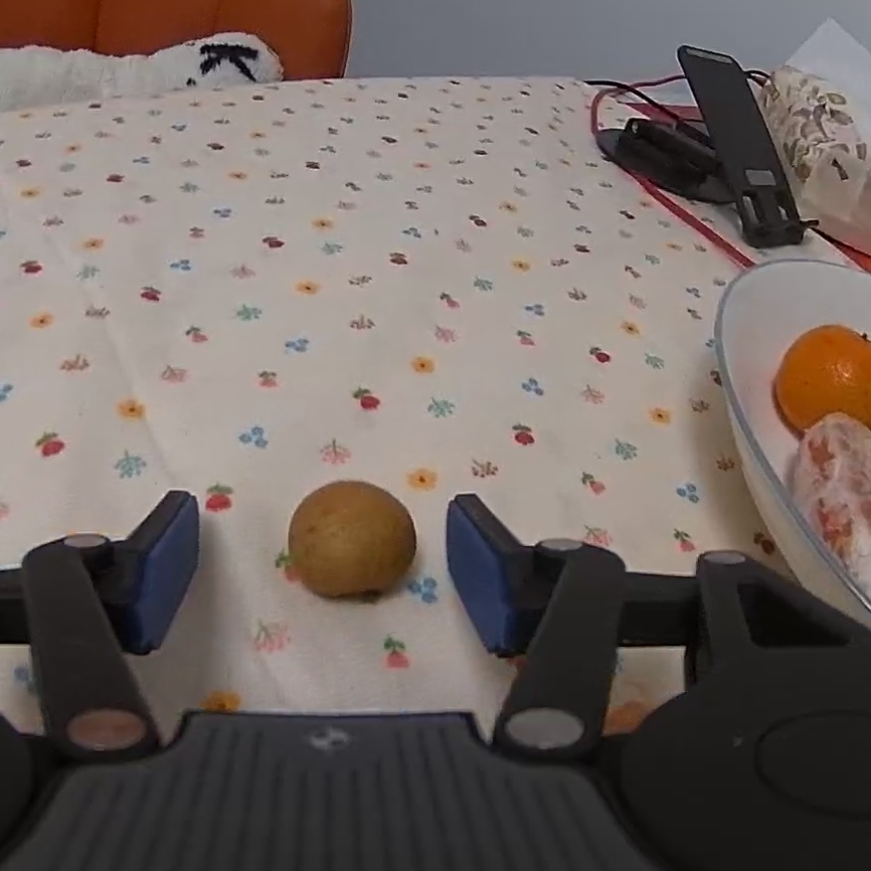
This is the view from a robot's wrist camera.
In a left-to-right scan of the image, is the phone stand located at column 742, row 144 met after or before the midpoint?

after

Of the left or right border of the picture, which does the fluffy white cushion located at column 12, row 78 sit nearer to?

left

